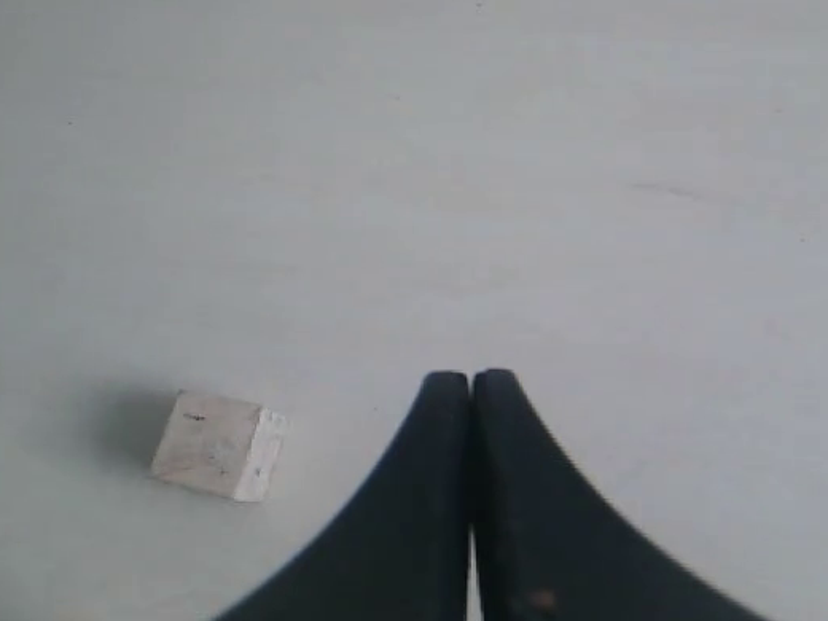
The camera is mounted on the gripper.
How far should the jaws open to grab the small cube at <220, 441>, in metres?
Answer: 0.051 m.
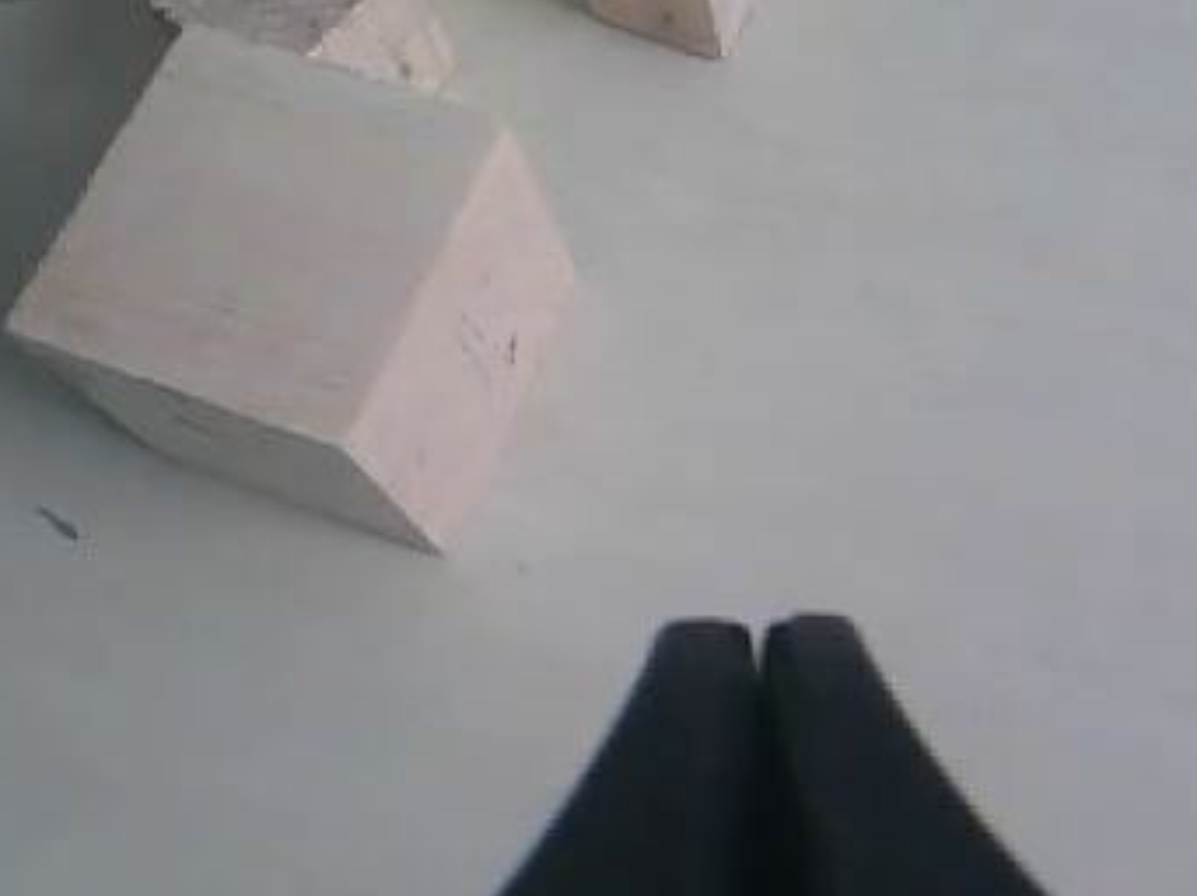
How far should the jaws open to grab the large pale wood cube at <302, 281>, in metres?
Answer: 0.110 m.
